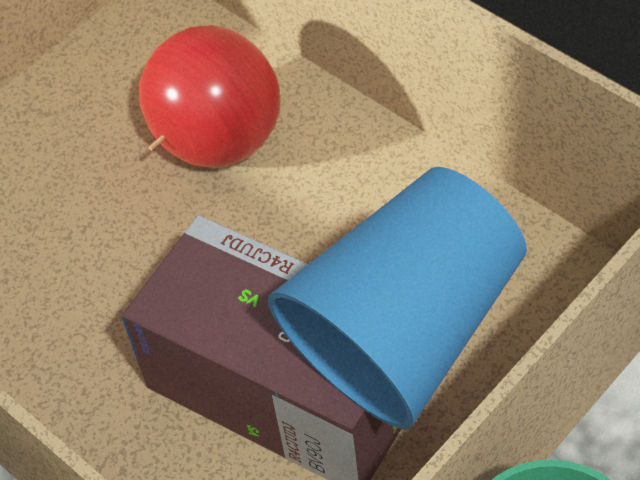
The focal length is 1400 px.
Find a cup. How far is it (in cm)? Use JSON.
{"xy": [402, 293], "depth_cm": 56.3}
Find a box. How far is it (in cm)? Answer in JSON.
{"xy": [245, 356], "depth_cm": 64.1}
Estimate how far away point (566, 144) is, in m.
0.71
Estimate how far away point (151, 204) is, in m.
0.78
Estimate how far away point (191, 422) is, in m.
0.70
